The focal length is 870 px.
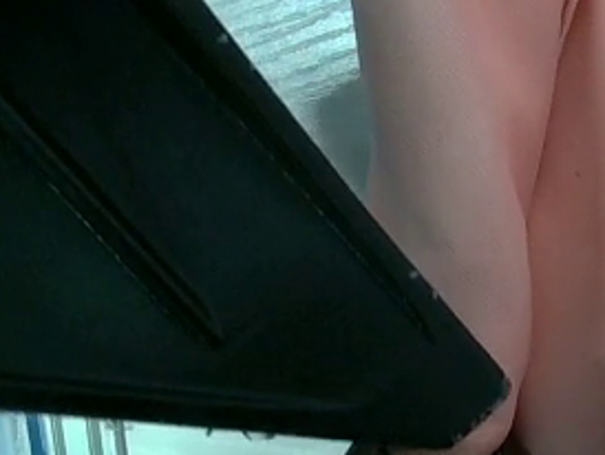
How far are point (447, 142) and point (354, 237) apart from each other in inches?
1.26

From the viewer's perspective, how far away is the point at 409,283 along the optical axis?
105 millimetres

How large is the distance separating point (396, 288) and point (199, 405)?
27mm

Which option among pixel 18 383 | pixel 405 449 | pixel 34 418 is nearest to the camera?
pixel 18 383

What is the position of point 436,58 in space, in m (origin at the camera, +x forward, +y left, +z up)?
(0.131, -0.020, 0.025)

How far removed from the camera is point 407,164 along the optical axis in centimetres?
13.3

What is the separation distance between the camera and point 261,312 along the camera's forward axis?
10.6cm

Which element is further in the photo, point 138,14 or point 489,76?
point 489,76

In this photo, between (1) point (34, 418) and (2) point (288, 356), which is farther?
(1) point (34, 418)

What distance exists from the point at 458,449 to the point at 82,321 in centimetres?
5.4

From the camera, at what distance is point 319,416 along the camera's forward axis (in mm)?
104

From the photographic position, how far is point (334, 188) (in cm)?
10.5

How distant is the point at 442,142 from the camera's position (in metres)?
0.13

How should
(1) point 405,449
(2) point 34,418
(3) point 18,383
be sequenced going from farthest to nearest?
(2) point 34,418 > (1) point 405,449 > (3) point 18,383

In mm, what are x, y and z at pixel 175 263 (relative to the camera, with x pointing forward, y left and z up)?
(107, 15, -5)

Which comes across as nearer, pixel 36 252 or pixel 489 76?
pixel 36 252

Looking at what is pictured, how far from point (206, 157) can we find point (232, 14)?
0.10m

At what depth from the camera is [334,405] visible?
10.4cm

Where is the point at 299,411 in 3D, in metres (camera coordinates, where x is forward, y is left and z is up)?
(0.103, 0.000, -0.022)

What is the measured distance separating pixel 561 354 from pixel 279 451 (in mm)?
90

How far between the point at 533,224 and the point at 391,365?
0.154 ft

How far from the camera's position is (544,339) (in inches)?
5.40

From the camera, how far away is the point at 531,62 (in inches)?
5.22
